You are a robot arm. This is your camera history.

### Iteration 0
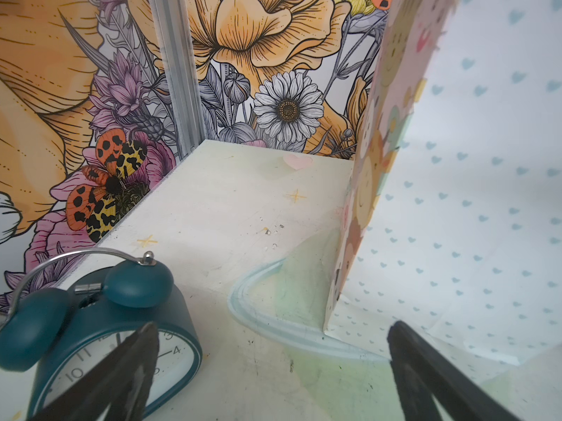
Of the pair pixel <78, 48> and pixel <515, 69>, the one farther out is pixel <78, 48>.
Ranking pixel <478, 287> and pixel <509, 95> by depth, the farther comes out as pixel <478, 287>.

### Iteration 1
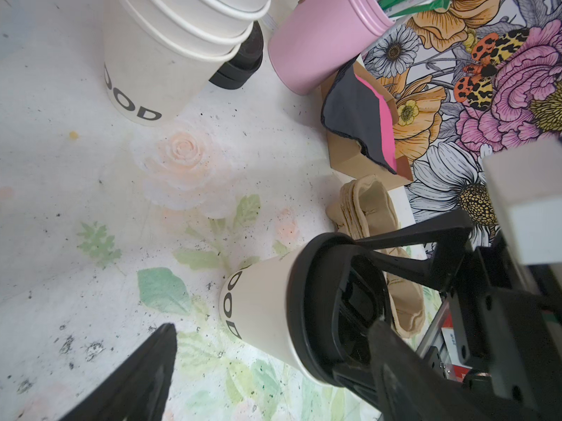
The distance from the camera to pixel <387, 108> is 54.3 cm.
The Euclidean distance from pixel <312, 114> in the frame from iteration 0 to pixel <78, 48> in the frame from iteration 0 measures 32.6 cm.
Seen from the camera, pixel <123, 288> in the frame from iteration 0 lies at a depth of 12.5 cm.
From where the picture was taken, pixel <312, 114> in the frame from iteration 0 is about 41.8 cm away.
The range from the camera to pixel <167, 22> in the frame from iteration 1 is 13.1 cm.
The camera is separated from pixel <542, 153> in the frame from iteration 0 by 8.3 cm.
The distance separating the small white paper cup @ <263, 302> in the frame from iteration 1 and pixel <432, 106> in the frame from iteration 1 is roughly 70.5 cm.
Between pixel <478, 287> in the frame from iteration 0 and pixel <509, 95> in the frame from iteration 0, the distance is 8.8 cm.
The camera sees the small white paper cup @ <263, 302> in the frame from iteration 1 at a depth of 17.1 cm.
